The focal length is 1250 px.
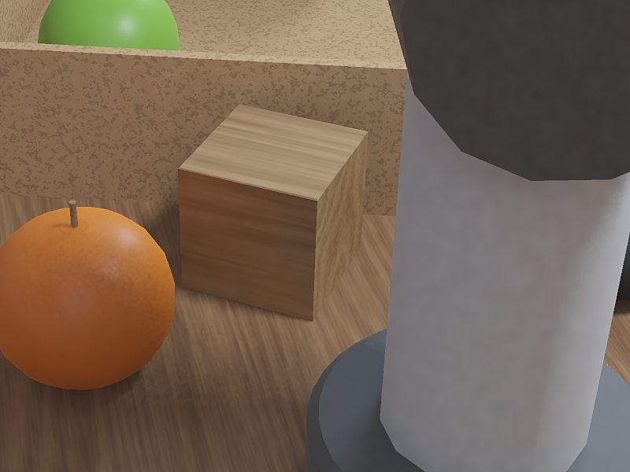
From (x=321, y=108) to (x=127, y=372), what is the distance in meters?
0.158

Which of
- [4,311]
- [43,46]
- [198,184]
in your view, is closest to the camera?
[4,311]

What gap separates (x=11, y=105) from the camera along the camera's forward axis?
556 millimetres

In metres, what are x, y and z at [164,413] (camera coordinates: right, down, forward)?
(-0.056, 0.065, 0.461)

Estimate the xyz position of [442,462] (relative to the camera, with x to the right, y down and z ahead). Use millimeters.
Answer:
(39, 70, 385)

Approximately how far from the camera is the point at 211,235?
0.505m

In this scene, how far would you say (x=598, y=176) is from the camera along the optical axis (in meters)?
0.306

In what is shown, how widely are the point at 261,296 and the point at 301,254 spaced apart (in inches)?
1.21

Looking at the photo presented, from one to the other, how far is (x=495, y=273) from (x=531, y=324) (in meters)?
0.021

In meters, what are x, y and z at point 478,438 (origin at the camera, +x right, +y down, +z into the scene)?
(0.049, 0.061, 0.374)

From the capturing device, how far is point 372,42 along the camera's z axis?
2.376ft

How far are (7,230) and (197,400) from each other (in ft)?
0.475

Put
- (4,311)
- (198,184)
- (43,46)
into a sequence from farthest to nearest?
(43,46)
(198,184)
(4,311)

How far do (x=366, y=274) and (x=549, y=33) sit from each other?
0.866 ft

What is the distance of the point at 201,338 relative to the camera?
0.498 m

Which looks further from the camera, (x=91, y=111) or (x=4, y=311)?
(x=91, y=111)

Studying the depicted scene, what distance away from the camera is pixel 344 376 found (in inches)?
16.85

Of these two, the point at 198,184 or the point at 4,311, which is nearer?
the point at 4,311

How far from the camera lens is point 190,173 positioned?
1.615 feet

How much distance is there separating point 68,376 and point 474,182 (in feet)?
0.606

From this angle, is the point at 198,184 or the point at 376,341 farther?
the point at 198,184

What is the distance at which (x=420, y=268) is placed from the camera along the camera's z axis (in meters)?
0.356

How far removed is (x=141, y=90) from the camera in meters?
0.548
